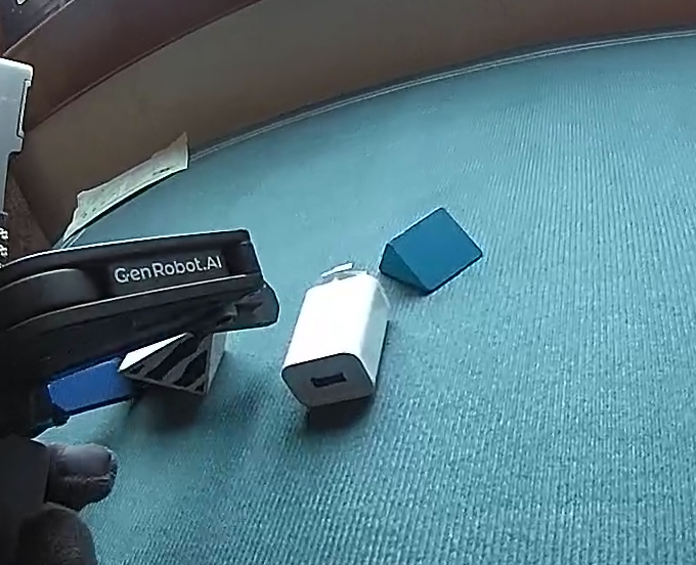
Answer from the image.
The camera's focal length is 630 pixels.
In terms of depth, which comes first from the camera: the charger near column 338, row 358 or the striped block near column 182, row 368?
Answer: the charger
In terms of depth, which comes first from the camera: the blue wedge near column 430, row 251 or the surface at column 118, row 341?
Answer: the surface at column 118, row 341
In terms of depth, which comes first from the camera: the surface at column 671, row 258 or the surface at column 51, row 506?
Answer: the surface at column 51, row 506
In terms of depth, which comes first from the camera: the surface at column 272, row 352 or the surface at column 639, row 353?
Answer: the surface at column 639, row 353
In terms of depth, which comes first from the camera: the surface at column 527, row 291 or the surface at column 528, row 164?
Answer: the surface at column 527, row 291
